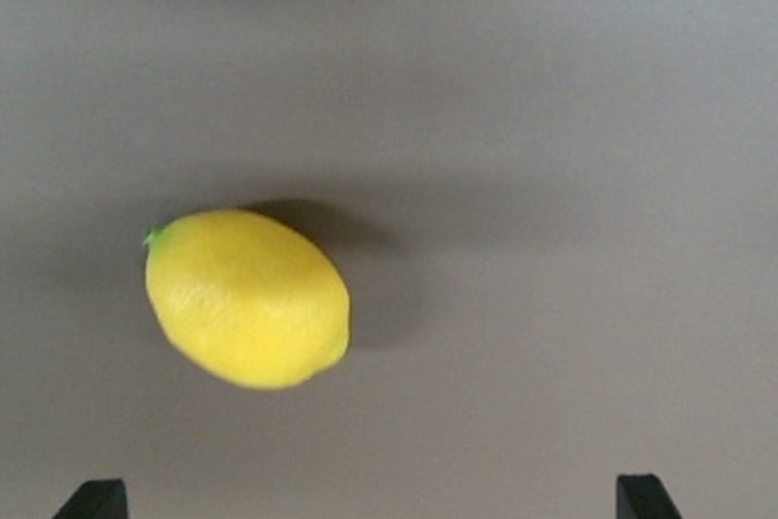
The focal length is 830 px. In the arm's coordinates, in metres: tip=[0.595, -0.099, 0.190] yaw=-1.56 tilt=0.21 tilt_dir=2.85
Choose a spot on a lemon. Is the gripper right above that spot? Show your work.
Lemon: at (245, 294)
Going straight down, the gripper lands at: (427, 189)
Offset right in the image: about -0.066 m
Offset up in the image: about -0.027 m
Image right, in the arm's axes = (cos(yaw), sin(yaw)) = (cos(-1.56), sin(-1.56)) = (0.011, -1.000)
Image up, in the arm's axes = (-sin(yaw), cos(yaw)) = (1.000, 0.011)
Move = offset right * image right + offset up * image up = -0.066 * (0.011, -1.000) + (-0.027) * (1.000, 0.011) = (-0.028, 0.066) m
Goal = tip + move = (0.595, -0.099) + (-0.028, 0.066) = (0.567, -0.033) m
Length of the move = sqrt((-0.028)^2 + 0.066^2) = 0.072 m
Lined up (within 0.02 m)? 0.072 >= 0.02, so no
